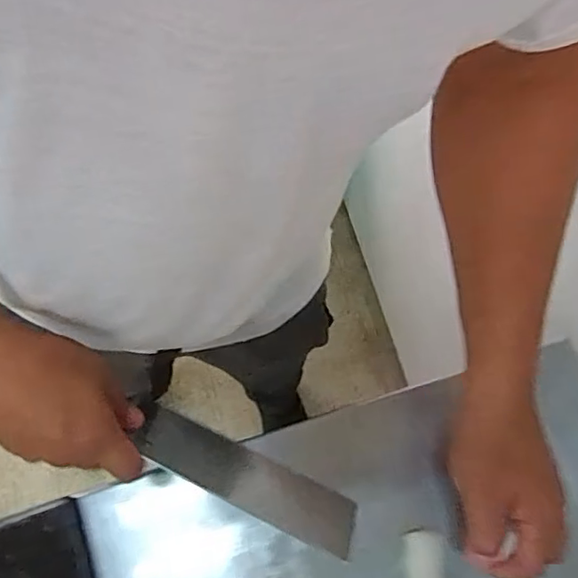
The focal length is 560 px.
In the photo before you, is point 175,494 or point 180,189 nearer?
point 180,189

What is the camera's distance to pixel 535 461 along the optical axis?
37.9 centimetres

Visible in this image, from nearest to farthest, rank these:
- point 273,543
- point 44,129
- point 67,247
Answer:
point 44,129, point 67,247, point 273,543

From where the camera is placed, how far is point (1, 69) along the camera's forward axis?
18.9 cm

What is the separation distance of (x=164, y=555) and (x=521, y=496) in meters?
0.278

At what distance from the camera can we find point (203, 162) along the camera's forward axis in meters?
0.231

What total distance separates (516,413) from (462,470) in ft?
0.175

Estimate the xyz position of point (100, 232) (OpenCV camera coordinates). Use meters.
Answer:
(-0.090, -0.026, 0.264)

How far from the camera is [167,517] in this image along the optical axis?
1.501ft

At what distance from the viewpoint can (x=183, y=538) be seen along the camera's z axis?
1.484ft

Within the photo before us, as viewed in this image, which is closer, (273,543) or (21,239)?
(21,239)

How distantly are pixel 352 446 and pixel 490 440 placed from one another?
0.121 m

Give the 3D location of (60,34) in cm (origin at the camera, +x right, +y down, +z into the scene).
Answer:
(-7.4, -8.1, 18.2)

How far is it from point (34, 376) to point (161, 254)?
0.456 ft

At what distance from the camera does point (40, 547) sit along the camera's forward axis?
0.429 metres

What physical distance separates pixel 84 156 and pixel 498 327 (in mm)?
283

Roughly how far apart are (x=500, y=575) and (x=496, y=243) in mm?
231

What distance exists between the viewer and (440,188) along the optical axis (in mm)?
409

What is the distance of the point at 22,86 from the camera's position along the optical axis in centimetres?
19.6

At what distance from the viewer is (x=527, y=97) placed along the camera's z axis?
0.347 m

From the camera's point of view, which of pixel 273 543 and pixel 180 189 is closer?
pixel 180 189

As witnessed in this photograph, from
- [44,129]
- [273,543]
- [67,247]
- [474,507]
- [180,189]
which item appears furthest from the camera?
[273,543]

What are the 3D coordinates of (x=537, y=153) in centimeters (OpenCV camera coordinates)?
(14.9, -8.1, 35.0)
